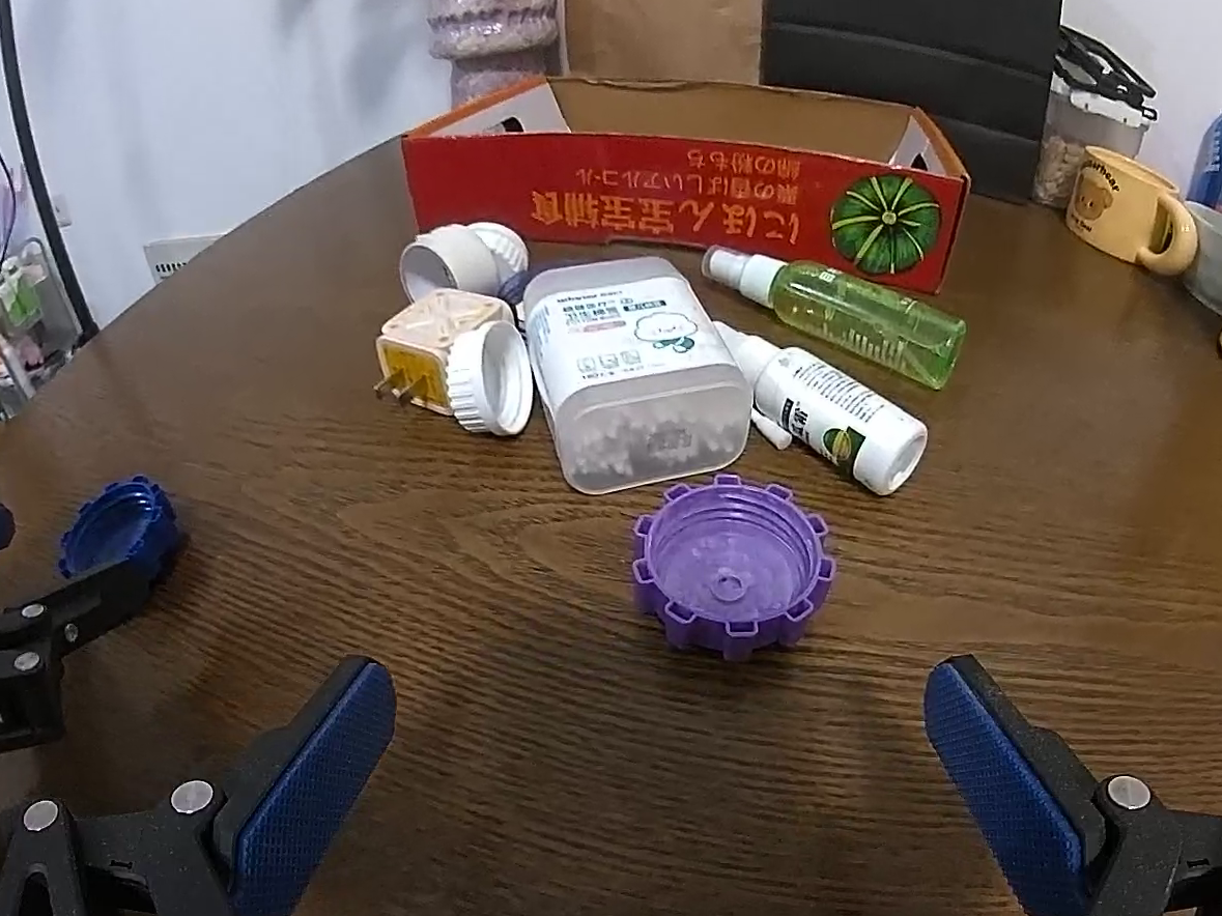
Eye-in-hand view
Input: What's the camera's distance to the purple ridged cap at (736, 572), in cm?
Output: 17.5 cm.
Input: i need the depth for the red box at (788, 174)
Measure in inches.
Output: 11.6 in.
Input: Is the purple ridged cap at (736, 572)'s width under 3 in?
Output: Yes.
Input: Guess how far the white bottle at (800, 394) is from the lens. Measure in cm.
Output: 21.2 cm.
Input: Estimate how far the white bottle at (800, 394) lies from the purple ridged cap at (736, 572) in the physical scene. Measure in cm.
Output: 7.1 cm.
